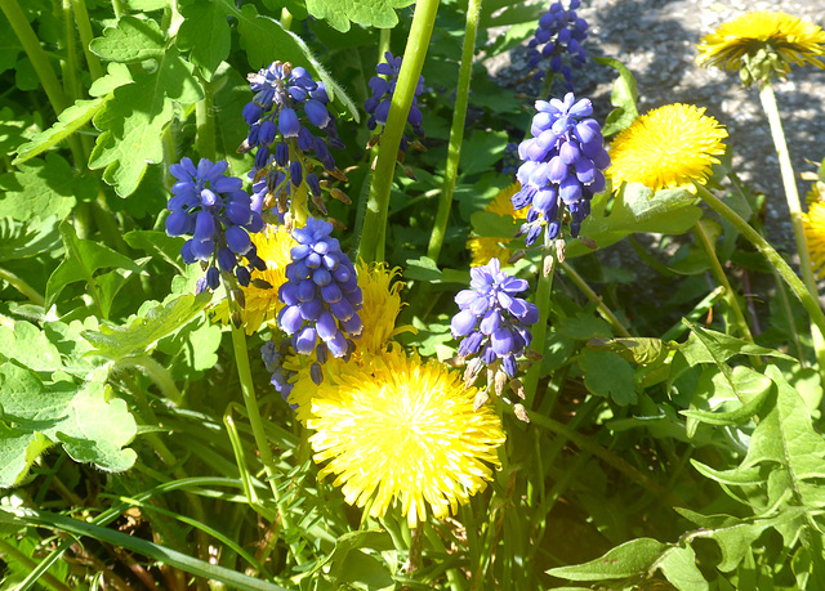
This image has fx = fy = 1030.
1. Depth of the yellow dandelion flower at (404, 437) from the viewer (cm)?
About 25.5 cm.
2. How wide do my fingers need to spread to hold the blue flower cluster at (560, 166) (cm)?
About 2.2 cm.
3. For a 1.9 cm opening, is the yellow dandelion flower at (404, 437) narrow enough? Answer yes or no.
No.
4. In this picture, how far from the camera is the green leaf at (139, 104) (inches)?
About 10.4 in.
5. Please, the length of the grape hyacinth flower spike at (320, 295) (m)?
About 0.040 m.
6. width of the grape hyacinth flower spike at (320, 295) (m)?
About 0.020 m.
